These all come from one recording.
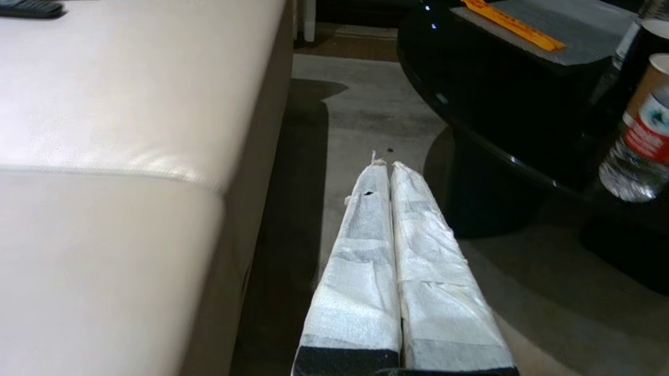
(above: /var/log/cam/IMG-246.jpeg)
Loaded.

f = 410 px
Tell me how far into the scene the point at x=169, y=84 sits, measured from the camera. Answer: Maybe 23.4 inches.
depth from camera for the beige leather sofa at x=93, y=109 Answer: The camera is 21.5 inches from the beige leather sofa at x=93, y=109.
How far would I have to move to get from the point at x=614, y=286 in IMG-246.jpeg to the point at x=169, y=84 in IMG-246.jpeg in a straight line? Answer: Just about 39.5 inches.
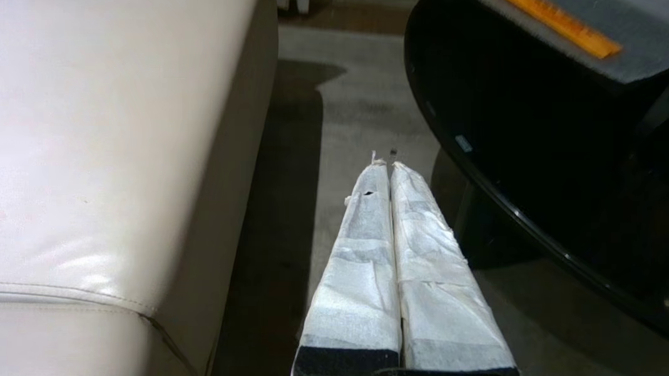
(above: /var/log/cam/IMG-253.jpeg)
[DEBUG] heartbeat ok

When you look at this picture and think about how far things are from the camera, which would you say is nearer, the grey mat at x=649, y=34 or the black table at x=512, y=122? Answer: The black table, by the look of it.
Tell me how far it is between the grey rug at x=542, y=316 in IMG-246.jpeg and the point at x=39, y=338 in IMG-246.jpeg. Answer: approx 34.1 inches
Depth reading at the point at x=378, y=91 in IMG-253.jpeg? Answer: Close to 48.2 inches.
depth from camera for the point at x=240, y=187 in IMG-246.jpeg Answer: The camera is 21.2 inches from the point at x=240, y=187 in IMG-246.jpeg.
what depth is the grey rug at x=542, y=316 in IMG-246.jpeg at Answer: Maybe 33.0 inches.
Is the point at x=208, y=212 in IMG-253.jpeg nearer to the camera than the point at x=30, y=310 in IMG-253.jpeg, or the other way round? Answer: the point at x=30, y=310 in IMG-253.jpeg
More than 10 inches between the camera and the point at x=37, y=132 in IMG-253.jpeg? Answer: yes
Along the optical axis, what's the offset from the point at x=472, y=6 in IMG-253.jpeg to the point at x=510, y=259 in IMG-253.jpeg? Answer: By about 5.6 inches.
